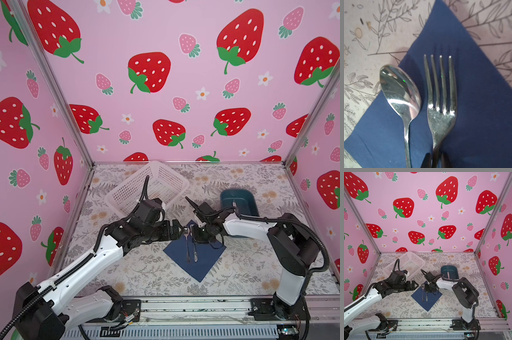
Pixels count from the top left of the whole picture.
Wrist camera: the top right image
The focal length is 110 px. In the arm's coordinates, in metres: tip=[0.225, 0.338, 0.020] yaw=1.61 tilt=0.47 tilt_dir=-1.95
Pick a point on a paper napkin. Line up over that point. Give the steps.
Paper napkin: at (493, 128)
Where the gripper would land: (435, 159)
Gap right in the picture ~ 0.040 m
Gap up in the picture ~ 0.036 m
Picture right, in the arm's axes = (cos(yaw), sin(yaw)) = (cos(1.61), sin(1.61)) = (-0.039, 0.999)
Picture up, in the arm's axes = (-sin(yaw), cos(yaw)) = (-0.999, -0.039)
Move = gap right * picture right + gap up * picture up = 0.040 * (-0.039, 0.999) + 0.036 * (-0.999, -0.039) = (-0.038, 0.039) m
Target = tip + move = (0.225, 0.338) + (-0.038, 0.039) = (0.187, 0.377) m
Length of the move = sqrt((-0.038)**2 + 0.039**2) = 0.054 m
Already lined up (within 0.02 m)? 0.054 >= 0.02, so no
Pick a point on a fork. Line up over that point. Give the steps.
Fork: at (440, 116)
Where the gripper would land: (435, 159)
Gap right in the picture ~ 0.005 m
Gap up in the picture ~ 0.039 m
Picture right, in the arm's axes = (cos(yaw), sin(yaw)) = (cos(1.61), sin(1.61)) = (-0.039, 0.999)
Picture up, in the arm's axes = (-sin(yaw), cos(yaw)) = (-0.999, -0.039)
Move = gap right * picture right + gap up * picture up = 0.005 * (-0.039, 0.999) + 0.039 * (-0.999, -0.039) = (-0.039, 0.003) m
Target = tip + move = (0.225, 0.338) + (-0.039, 0.003) = (0.186, 0.341) m
Length of the move = sqrt((-0.039)**2 + 0.003**2) = 0.039 m
Already lined up (within 0.02 m)? 0.039 >= 0.02, so no
